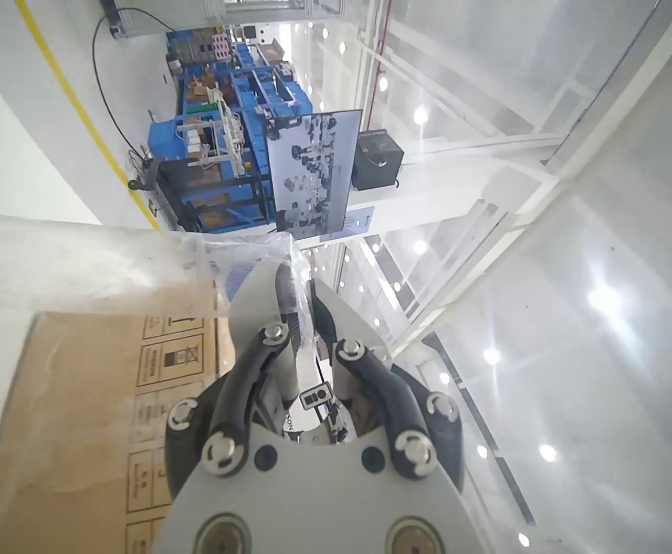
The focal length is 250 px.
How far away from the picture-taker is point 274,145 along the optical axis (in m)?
2.002

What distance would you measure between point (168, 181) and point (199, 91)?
2.937 meters

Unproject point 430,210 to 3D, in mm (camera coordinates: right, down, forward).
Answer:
(1822, -1190, 4152)

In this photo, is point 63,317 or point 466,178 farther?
point 466,178

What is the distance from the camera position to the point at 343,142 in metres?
2.151

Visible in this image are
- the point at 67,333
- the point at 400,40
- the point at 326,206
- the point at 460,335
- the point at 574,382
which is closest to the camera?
the point at 67,333

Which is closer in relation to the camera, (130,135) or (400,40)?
(130,135)

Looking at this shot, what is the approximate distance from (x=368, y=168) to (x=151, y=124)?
8.544ft

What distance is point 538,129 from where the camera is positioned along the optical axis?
3.343 metres

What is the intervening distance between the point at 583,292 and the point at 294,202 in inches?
165.29

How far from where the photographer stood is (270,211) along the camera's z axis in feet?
9.312

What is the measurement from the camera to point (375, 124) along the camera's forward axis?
190.61 inches

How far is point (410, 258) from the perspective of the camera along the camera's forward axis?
17.530ft

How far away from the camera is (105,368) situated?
18.1 cm

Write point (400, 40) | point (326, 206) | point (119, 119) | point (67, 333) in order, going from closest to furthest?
point (67, 333)
point (119, 119)
point (326, 206)
point (400, 40)

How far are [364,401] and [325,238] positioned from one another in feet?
12.645

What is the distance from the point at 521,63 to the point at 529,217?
2.169 meters

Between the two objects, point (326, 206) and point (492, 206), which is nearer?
point (326, 206)

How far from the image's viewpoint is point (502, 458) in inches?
171.95

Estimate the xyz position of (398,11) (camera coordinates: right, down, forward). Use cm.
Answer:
(128.1, -450.8, 386.0)

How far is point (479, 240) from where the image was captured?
14.621ft

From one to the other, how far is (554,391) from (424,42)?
5740mm

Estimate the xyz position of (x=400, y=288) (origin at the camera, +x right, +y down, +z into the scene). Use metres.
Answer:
(1.808, 0.156, 5.724)
